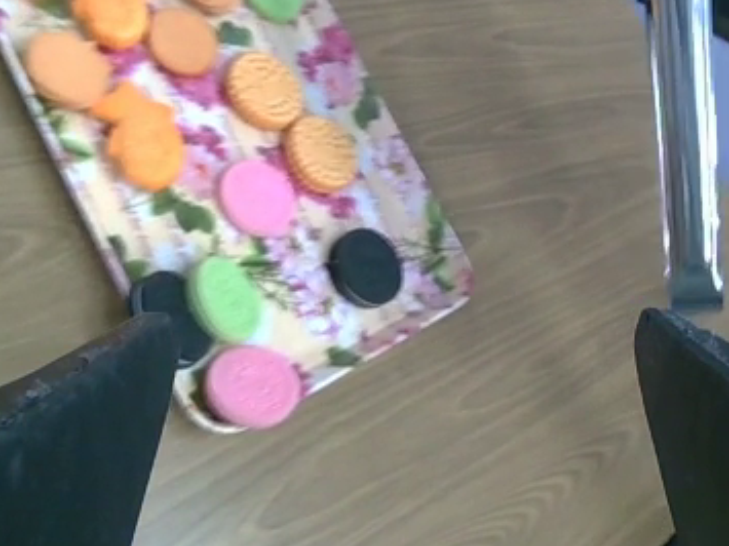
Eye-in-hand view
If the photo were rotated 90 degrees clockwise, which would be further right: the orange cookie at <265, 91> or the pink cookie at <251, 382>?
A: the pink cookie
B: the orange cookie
B
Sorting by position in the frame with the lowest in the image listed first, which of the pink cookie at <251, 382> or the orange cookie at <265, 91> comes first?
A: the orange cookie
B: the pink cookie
B
